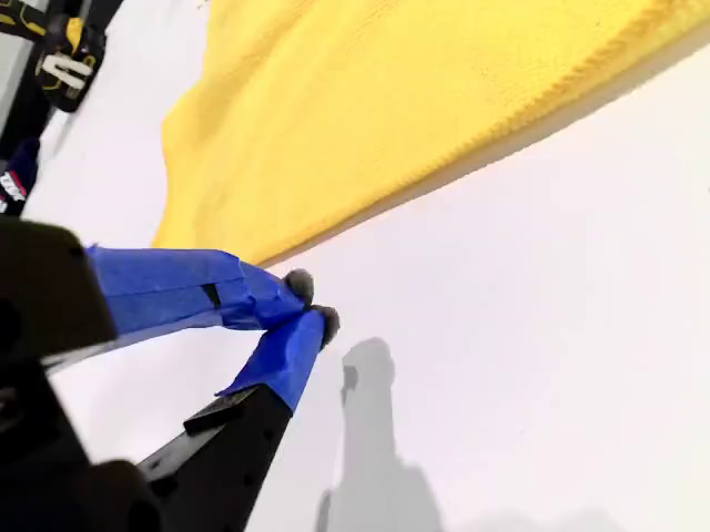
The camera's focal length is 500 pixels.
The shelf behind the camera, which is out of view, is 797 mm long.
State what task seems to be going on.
The gripper seems to be handling a yellow cloth, perhaps to fold or move it.
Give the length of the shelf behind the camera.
The shelf behind the camera is 797 mm long.
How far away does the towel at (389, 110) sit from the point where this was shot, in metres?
0.180 m.
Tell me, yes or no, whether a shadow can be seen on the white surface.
Yes, a grey shadow can be seen on the white surface.
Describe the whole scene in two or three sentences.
A gripper with blue tape around its fingers and dark grey tips reaches in from the left over a white surface. A yellow cloth lies across the upper part of the view, and the gripper casts a grey shadow on the surface. Part of a black and yellow object is visible in the top left corner.
